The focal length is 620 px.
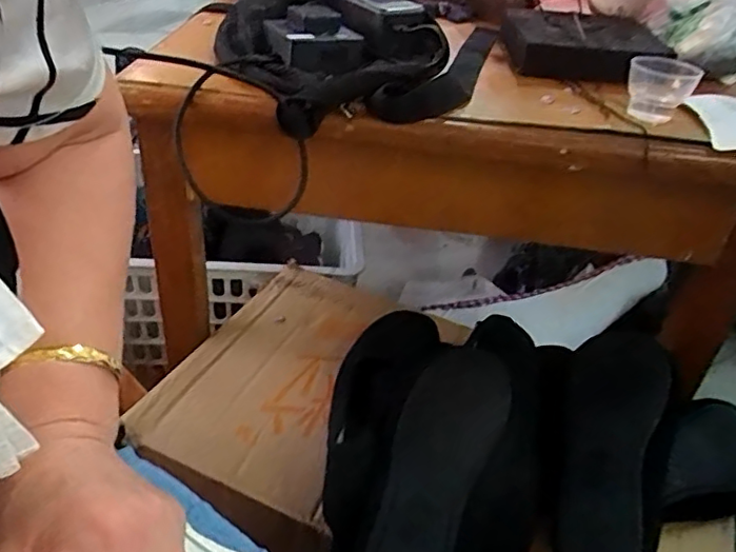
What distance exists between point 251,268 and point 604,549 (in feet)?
1.827

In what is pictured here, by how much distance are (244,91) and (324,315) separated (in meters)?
0.299

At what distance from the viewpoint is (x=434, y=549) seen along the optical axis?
443 mm

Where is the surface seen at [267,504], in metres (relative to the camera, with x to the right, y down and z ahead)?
(-0.091, 0.207, 0.557)

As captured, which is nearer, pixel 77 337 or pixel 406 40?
pixel 77 337

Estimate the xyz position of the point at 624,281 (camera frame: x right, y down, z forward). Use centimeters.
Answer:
(43.6, 1.0, 106.2)

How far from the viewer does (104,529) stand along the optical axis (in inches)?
9.52

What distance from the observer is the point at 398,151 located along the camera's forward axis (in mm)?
550

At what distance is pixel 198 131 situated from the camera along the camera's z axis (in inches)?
21.64

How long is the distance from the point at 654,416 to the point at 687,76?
28.6 cm

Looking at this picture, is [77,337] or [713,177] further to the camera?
[713,177]

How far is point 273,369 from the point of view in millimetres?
670

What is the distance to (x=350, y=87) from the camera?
52.5 centimetres

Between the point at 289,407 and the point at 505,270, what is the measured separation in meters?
0.674

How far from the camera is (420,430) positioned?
502mm

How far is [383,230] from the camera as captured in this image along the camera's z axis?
1.465 meters

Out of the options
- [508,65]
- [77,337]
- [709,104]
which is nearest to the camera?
[77,337]

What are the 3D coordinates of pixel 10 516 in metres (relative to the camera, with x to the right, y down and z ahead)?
(-0.149, 0.100, 0.250)

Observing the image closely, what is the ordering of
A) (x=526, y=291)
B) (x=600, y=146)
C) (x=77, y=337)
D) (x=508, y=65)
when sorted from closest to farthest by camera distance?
(x=77, y=337), (x=600, y=146), (x=508, y=65), (x=526, y=291)

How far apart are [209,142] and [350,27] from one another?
17.9 centimetres

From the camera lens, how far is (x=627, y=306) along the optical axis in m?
1.052

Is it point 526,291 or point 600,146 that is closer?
point 600,146

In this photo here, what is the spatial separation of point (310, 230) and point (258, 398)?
0.574m
